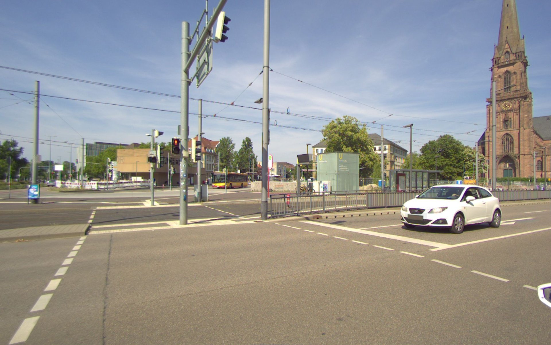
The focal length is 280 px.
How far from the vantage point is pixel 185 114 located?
10175 mm

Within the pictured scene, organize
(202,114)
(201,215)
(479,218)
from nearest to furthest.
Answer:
(479,218) → (201,215) → (202,114)

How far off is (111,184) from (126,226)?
143 ft

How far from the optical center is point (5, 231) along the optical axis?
7.59 m

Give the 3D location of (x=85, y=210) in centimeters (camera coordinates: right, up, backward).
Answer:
(-984, -174, -1447)

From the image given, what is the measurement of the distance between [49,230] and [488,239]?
11401 millimetres

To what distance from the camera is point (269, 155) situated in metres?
23.3

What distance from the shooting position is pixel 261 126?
11491 mm

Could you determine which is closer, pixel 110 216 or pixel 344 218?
pixel 344 218

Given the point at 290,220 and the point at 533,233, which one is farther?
the point at 290,220

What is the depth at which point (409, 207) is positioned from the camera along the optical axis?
8637mm

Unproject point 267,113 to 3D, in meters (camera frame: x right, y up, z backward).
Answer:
(-0.44, 2.42, -11.71)

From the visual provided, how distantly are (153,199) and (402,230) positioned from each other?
54.1 ft

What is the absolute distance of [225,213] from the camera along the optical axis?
1348 cm

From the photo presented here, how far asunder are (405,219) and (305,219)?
145 inches

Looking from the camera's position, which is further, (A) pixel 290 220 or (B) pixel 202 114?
(B) pixel 202 114

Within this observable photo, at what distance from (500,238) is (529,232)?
1.80m

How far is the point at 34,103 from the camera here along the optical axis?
60.7 ft

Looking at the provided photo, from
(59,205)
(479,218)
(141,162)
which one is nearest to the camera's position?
(479,218)

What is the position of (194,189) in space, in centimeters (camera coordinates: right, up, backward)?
(-617, -108, -2095)

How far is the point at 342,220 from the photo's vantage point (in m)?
10.3

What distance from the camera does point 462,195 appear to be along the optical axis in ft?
28.3

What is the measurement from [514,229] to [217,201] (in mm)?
15525
